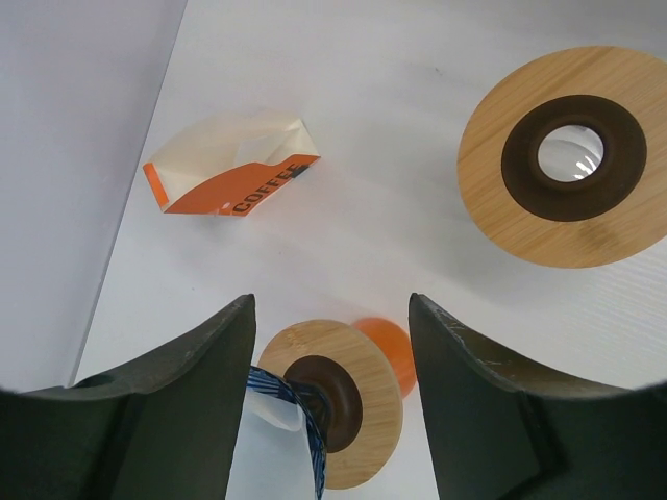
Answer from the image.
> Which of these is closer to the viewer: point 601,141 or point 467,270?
Point 601,141
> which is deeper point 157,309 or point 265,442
Point 157,309
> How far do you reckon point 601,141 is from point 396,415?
19.9cm
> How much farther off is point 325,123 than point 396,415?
18.9cm
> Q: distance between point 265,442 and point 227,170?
26.2cm
